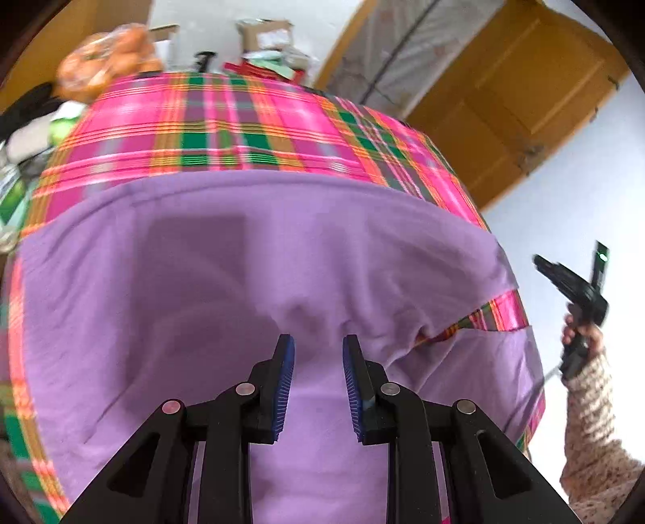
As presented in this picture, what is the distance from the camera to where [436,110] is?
1265 mm

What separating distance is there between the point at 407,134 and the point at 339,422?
588 mm

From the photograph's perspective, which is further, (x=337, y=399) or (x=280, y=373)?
(x=337, y=399)

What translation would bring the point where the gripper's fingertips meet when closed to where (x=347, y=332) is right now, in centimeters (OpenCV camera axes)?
(2.0, 0.7, 5.5)

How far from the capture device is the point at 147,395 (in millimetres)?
108

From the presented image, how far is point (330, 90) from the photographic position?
1.301m

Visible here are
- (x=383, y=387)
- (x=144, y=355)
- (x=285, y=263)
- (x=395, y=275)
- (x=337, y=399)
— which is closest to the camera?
(x=383, y=387)

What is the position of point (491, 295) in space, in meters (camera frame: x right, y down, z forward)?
(0.267, 0.028, 0.324)

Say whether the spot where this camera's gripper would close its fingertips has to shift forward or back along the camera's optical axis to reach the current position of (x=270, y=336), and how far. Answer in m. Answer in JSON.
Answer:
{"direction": "forward", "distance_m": 0.031}

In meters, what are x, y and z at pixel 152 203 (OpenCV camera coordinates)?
(-0.132, -0.058, 0.156)

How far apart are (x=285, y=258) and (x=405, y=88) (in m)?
1.875

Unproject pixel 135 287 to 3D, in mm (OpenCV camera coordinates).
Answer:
(-123, 7, 132)

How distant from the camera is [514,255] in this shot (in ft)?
3.496

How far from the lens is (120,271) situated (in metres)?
0.130

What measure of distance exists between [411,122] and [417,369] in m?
1.900

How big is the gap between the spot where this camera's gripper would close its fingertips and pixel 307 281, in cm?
7.2

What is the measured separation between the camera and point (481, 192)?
3.341 ft

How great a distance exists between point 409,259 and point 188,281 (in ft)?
0.718

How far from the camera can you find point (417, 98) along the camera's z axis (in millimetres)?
1411

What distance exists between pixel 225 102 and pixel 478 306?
1.512ft

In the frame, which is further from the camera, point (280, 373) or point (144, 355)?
point (144, 355)

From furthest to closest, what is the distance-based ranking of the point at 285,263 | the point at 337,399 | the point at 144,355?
the point at 285,263, the point at 337,399, the point at 144,355

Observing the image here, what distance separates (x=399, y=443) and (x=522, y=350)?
0.427m

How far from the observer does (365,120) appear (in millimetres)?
417

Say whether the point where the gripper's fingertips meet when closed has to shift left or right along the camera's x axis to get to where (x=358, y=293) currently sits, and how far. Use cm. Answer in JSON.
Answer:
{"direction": "right", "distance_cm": 3.2}

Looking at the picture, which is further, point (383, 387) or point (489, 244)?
point (489, 244)

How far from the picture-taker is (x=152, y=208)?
15.6 centimetres
